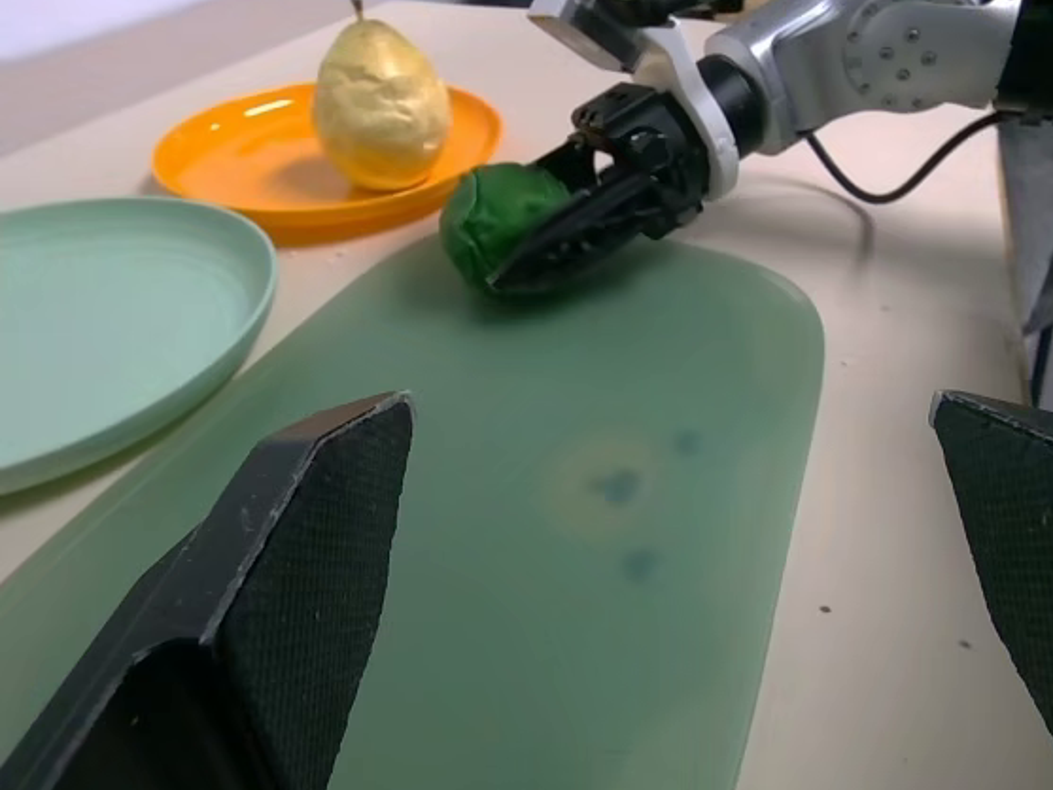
**1 in wide hole, the yellow pear pass or not**
no

**how far is it the orange plate near (246, 155) to the yellow pear near (380, 112)**
5.1 in

